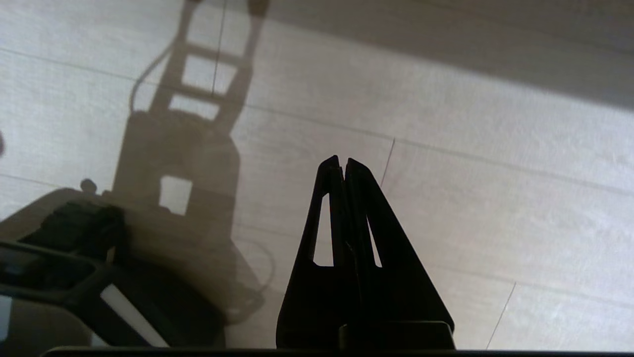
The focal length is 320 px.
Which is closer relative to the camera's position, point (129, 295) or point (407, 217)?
point (129, 295)

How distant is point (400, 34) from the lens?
454 mm

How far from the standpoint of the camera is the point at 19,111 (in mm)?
491

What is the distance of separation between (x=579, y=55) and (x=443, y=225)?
0.318 metres

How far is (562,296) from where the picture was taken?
0.552 m

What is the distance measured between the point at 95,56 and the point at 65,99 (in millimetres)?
85

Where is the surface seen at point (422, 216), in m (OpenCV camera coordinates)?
(0.173, 0.060, 0.524)

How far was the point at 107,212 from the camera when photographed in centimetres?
47.7

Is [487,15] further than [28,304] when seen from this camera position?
Yes

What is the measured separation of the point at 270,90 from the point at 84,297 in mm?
339

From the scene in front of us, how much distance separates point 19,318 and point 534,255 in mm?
690

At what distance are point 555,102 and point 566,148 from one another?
0.074m

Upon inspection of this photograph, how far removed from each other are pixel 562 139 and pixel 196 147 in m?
0.571

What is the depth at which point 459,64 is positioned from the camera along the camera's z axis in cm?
46.2

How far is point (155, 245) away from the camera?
549mm

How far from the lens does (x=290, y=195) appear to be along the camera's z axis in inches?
20.50

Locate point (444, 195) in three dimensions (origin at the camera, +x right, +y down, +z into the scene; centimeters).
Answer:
(20.5, 2.6, 51.4)

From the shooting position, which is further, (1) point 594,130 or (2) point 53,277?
(1) point 594,130

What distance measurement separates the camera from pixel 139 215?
535 millimetres

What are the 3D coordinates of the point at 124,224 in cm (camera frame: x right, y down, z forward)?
(-32.0, 7.5, 52.4)

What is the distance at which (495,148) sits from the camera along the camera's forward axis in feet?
1.618
